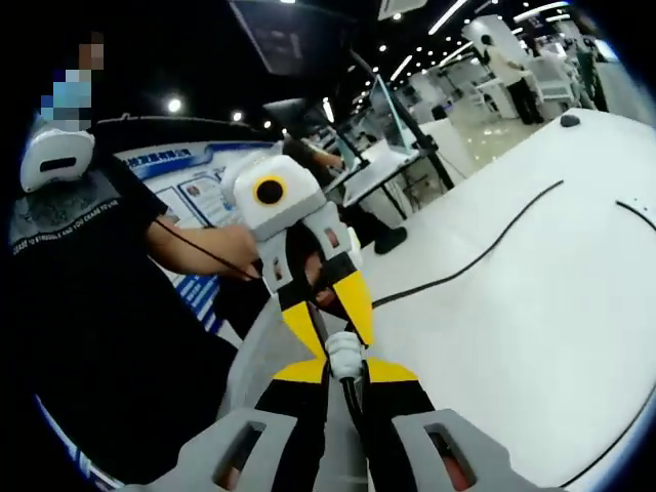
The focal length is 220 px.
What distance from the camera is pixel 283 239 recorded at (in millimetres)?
186

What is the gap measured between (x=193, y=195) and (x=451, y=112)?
5378 mm

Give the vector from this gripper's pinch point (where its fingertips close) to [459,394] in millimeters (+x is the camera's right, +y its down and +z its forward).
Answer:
(138, 99, 60)

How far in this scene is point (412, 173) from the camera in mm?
2212

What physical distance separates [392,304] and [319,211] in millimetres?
265

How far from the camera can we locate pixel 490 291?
26.0 cm

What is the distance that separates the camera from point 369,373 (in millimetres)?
91

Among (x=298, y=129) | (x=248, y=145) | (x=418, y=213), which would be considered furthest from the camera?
(x=248, y=145)

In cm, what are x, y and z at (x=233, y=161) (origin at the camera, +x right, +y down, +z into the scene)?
(-142.4, -128.6, 251.6)

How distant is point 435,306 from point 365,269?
251 mm

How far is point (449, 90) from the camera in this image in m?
3.628

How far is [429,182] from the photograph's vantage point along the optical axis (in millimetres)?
2231

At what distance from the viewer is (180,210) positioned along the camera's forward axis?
1506mm

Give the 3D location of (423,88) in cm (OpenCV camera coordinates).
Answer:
(211.0, -409.9, 384.1)

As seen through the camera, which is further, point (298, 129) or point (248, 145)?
point (248, 145)

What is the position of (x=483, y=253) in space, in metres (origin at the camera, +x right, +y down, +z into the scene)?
(0.250, -0.004, 0.314)

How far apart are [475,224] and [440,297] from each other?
0.621 ft

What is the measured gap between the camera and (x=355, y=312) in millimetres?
154

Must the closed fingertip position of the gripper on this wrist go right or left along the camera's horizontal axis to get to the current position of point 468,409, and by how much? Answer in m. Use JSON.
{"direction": "right", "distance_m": 0.141}

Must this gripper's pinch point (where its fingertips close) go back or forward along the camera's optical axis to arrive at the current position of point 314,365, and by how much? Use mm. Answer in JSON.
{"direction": "back", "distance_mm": 31}

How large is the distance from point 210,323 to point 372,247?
1.441 m

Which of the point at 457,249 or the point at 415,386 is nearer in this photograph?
the point at 415,386

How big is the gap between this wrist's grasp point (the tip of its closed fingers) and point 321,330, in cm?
3.6

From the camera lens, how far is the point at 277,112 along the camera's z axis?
1.042 m

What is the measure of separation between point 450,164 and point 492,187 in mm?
1489

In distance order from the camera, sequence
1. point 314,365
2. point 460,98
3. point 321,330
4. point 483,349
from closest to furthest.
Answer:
1. point 314,365
2. point 321,330
3. point 483,349
4. point 460,98

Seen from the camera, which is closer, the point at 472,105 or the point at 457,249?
the point at 457,249
